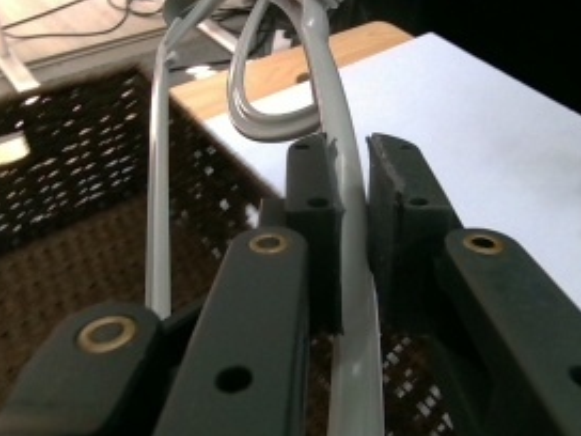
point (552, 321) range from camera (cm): 6
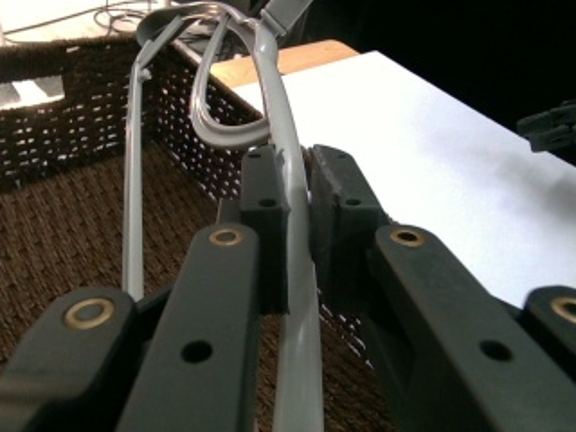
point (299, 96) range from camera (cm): 59
